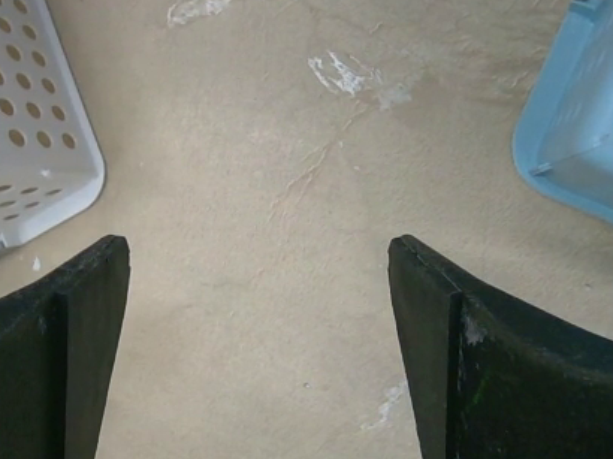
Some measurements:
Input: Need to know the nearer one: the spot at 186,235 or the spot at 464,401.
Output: The spot at 464,401.
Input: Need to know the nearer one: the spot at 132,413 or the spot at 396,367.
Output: The spot at 396,367.
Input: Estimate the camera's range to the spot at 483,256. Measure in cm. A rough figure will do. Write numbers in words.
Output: Twenty-three centimetres.
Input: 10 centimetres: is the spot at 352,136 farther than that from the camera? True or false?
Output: True.
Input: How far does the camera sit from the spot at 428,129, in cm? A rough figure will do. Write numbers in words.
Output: Twenty-three centimetres.
